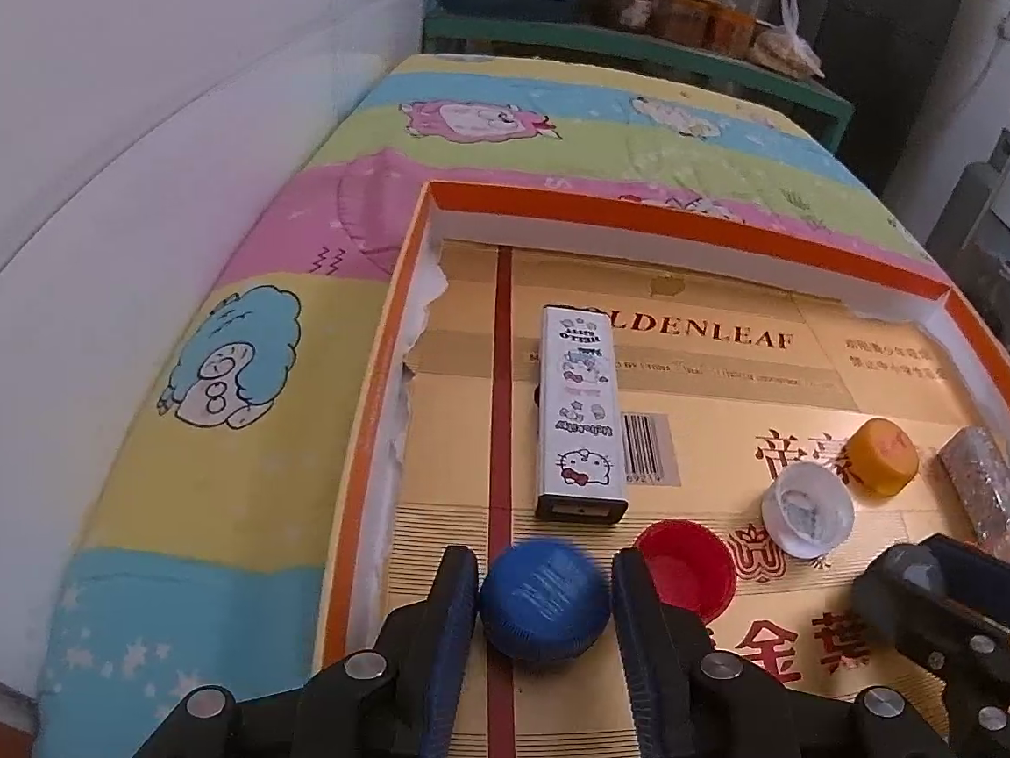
> Is the white Hello Kitty box at (x=579, y=414) narrower than 6 centimeters or not? True or false?
True
> To reach the orange-rimmed cardboard tray at (x=681, y=228), which is stationary, would the blue bottle cap at (x=546, y=598) move closer to the camera or farther from the camera?
Farther
> Assuming the camera doesn't move, which way should the orange-rimmed cardboard tray at (x=681, y=228) be pushed sideways so it sits in the horizontal centre of the image?
Left
> The orange-rimmed cardboard tray at (x=681, y=228) won't move. To reach it, does the blue bottle cap at (x=546, y=598) go up or down in the image?
Up
> In the displayed image, does the white Hello Kitty box at (x=579, y=414) lie down or up relative to the orange-rimmed cardboard tray at (x=681, y=228)?
Down
